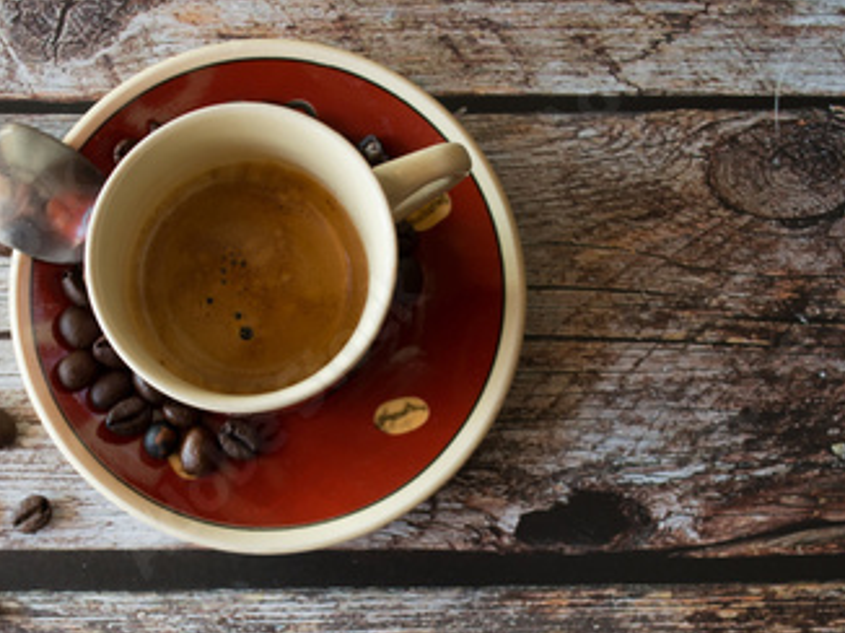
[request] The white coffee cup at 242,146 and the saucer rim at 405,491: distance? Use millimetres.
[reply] 86 mm.
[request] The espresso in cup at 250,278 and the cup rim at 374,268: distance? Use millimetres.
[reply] 41 mm.
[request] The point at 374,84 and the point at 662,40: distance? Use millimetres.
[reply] 99 mm.
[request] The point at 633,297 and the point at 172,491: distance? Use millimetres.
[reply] 136 mm.
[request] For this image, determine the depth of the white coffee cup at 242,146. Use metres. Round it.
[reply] 0.26 m.
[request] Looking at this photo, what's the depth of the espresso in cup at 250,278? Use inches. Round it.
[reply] 11 in.
